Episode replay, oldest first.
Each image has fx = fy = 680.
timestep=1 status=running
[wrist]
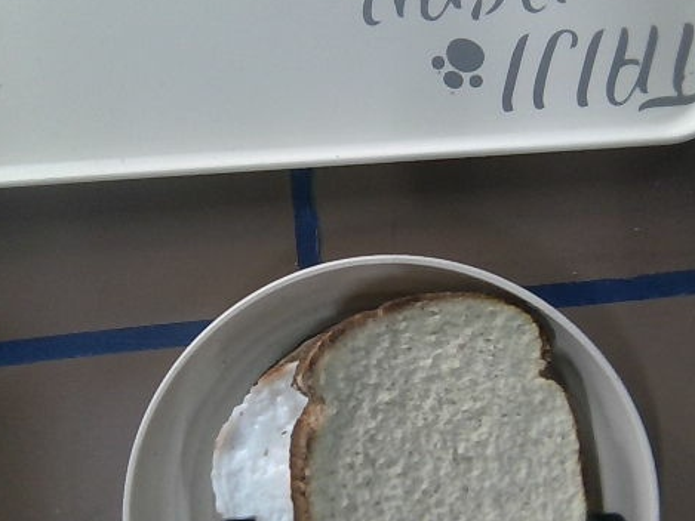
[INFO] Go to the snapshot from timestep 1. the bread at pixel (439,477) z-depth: 231 mm
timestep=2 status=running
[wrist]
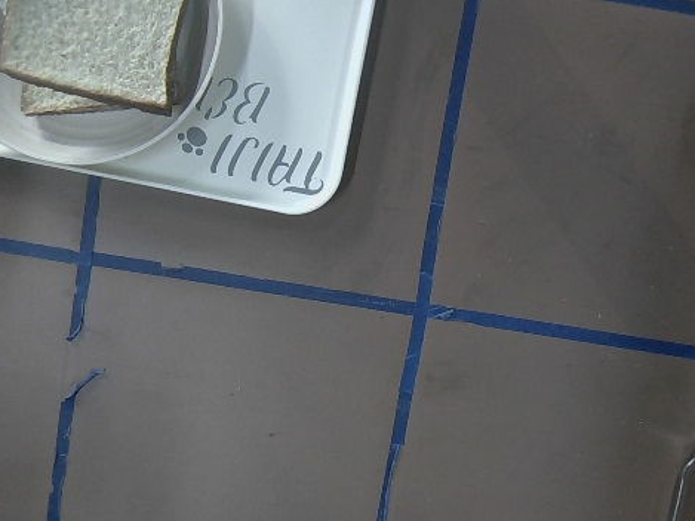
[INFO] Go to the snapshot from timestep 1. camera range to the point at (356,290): 258 mm
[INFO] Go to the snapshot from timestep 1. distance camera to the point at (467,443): 233 mm
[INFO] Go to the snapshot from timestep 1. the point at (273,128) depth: 274 mm
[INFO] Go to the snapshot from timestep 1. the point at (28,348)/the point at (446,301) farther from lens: The point at (28,348)
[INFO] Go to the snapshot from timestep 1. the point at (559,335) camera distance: 248 mm
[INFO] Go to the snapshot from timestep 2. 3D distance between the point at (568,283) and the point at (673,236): 82 mm
